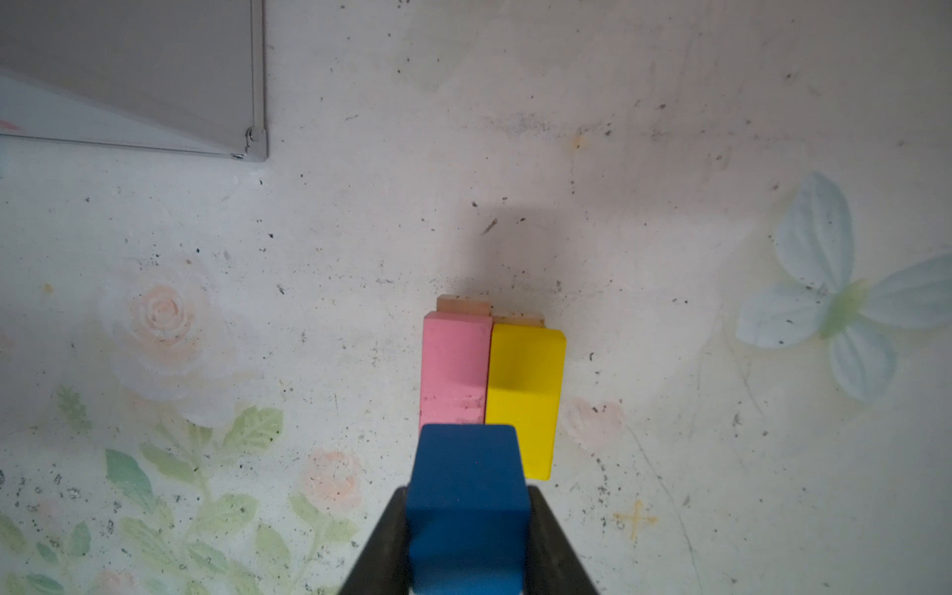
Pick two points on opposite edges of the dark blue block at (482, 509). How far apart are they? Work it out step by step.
True size ≈ 2.9 cm
Edges: (406, 509), (530, 509)
Size in pixels = 530 - 406 = 124 px
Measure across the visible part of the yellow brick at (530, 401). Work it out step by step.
True size ≈ 2.9 cm
Edges: (487, 397), (558, 405)
Size in pixels = sqrt((558 - 487)^2 + (405 - 397)^2) = 71 px
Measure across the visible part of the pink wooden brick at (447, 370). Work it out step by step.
True size ≈ 2.8 cm
Edges: (421, 369), (487, 372)
Size in pixels = sqrt((487 - 421)^2 + (372 - 369)^2) = 66 px
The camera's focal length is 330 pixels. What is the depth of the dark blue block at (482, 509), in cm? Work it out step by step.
Distance from the camera = focal length * true size / size in pixels = 330 * 2.9 / 124 = 7.7 cm
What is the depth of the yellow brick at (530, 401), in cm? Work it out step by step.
Distance from the camera = focal length * true size / size in pixels = 330 * 2.9 / 71 = 13.5 cm
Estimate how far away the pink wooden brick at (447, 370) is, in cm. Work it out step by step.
Distance from the camera = focal length * true size / size in pixels = 330 * 2.8 / 66 = 14.0 cm
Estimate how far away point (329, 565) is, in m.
0.242
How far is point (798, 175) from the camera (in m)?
0.164
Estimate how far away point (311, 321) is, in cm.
20.9
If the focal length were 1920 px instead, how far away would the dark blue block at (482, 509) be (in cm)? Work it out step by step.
Distance from the camera = focal length * true size / size in pixels = 1920 * 2.9 / 124 = 44.9 cm
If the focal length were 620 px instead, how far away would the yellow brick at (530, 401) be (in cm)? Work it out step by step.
Distance from the camera = focal length * true size / size in pixels = 620 * 2.9 / 71 = 25.3 cm
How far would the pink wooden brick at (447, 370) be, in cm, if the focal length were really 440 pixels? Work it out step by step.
Distance from the camera = focal length * true size / size in pixels = 440 * 2.8 / 66 = 18.7 cm
